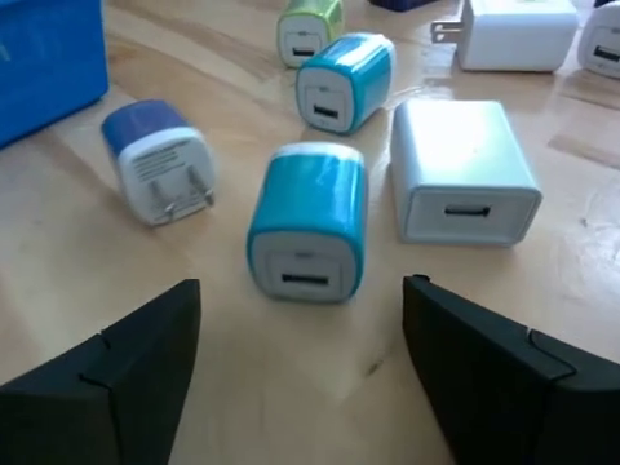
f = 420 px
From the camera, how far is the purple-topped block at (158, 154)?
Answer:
I'd say 0.125 m.
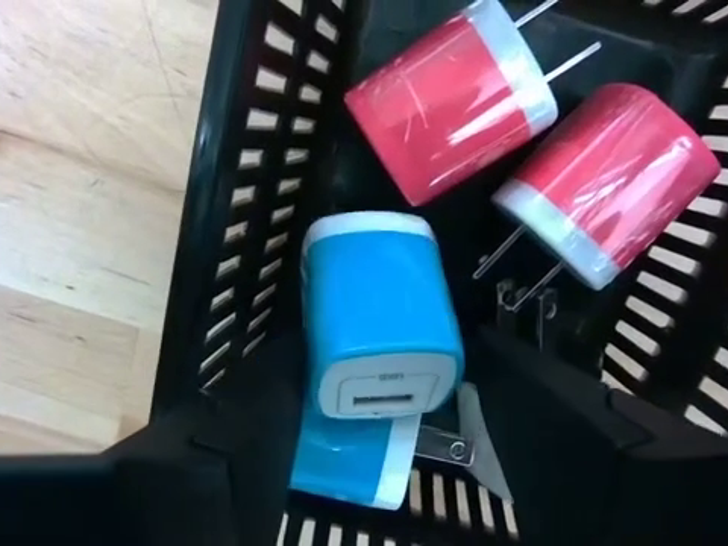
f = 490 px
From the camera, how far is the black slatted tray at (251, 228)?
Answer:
I'd say 0.102 m.
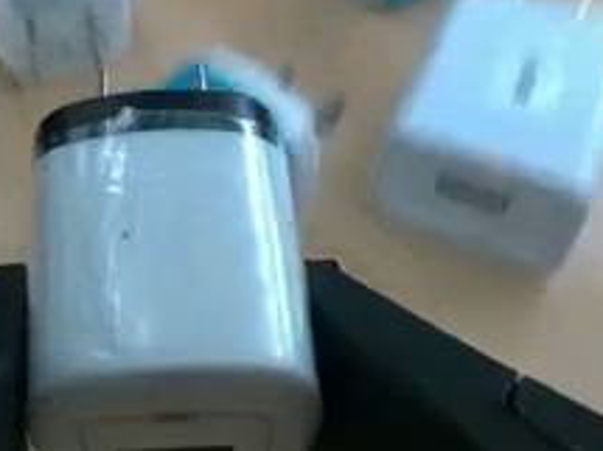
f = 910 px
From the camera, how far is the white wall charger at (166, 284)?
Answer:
I'd say 0.090 m.
